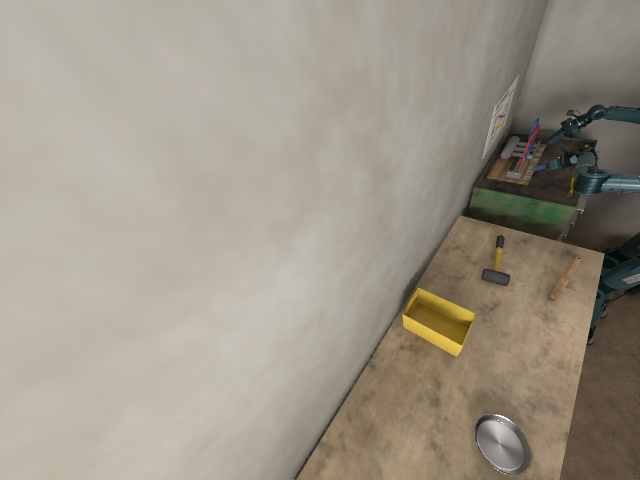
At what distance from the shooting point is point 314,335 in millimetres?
634

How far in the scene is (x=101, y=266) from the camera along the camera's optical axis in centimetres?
24.5

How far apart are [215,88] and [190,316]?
280mm

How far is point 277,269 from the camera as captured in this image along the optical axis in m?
0.443

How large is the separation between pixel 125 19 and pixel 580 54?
2257mm

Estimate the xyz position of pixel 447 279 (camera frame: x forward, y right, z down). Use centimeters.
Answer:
(124.1, 62.4, 19.3)

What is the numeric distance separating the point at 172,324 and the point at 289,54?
1.226 feet

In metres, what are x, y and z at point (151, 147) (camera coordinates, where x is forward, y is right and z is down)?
(0.243, -0.162, -0.089)

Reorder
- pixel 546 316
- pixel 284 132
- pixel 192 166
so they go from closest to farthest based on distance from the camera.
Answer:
pixel 192 166
pixel 284 132
pixel 546 316

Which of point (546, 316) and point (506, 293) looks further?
point (506, 293)

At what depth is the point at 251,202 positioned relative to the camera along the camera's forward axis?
1.158 feet

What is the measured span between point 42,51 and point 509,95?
1.934 m

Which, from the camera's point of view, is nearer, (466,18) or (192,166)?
(192,166)

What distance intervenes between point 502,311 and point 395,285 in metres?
0.493

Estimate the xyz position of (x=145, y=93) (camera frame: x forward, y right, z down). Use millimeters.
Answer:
(226, -156, -131)

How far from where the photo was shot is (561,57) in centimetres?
151.0

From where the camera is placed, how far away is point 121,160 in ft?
0.753

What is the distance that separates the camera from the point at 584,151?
114.1 centimetres

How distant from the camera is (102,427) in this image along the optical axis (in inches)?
11.83

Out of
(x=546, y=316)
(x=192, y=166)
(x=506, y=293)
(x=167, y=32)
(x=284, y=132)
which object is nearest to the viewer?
(x=167, y=32)

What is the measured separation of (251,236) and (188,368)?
212mm

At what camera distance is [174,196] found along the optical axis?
0.274 m
